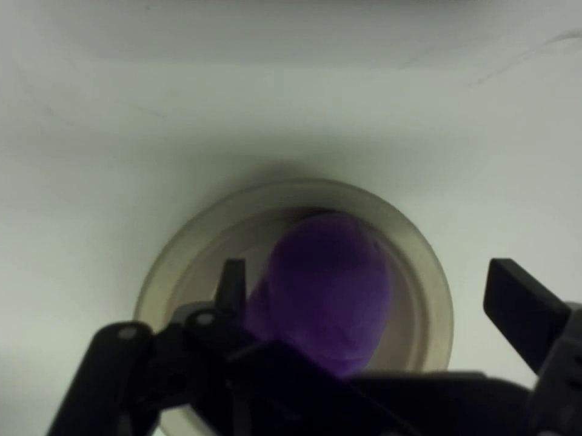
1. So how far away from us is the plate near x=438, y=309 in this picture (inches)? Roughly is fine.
Roughly 9 in from the viewpoint.
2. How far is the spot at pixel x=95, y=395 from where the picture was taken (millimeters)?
I'd say 87 mm.
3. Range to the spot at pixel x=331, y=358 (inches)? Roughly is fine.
Maybe 7 in.
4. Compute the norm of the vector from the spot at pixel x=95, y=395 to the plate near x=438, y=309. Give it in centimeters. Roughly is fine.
Around 17 cm, point to point.
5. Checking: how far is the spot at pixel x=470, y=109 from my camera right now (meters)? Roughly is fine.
Approximately 0.25 m.
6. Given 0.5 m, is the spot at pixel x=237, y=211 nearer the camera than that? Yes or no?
Yes
